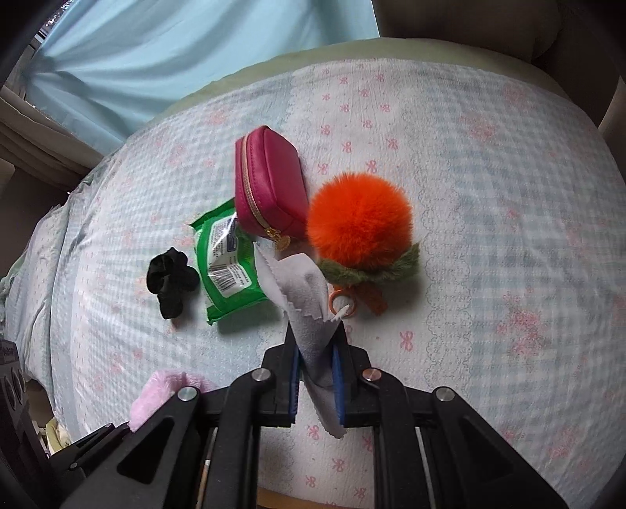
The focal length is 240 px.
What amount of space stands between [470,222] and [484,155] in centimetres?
8.4

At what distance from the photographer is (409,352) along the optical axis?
16.7 cm

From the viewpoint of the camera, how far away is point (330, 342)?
0.096m

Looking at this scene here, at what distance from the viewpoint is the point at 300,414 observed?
7.08 inches

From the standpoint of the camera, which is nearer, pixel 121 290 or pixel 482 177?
pixel 482 177

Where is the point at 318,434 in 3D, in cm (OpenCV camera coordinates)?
(0.4, 14.3, 17.1)

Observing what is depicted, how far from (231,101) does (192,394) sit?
0.410 meters

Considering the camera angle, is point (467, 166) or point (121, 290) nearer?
point (467, 166)

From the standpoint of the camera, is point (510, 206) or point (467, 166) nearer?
point (510, 206)

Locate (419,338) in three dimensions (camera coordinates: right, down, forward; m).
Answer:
(0.082, 0.055, 0.167)

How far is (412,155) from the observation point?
0.201 meters

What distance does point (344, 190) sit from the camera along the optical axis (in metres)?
0.148

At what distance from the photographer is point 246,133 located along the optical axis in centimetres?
27.7

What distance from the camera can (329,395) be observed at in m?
0.105

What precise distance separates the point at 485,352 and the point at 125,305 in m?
0.443

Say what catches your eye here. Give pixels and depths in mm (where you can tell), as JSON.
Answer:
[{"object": "orange pompom", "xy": [360, 223], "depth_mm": 140}, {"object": "grey cloth", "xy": [309, 309]}, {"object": "blue curtain", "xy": [176, 58]}, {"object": "orange ring", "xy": [342, 305]}]

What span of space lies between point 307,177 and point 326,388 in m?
0.193

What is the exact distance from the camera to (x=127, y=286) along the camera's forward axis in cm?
28.7
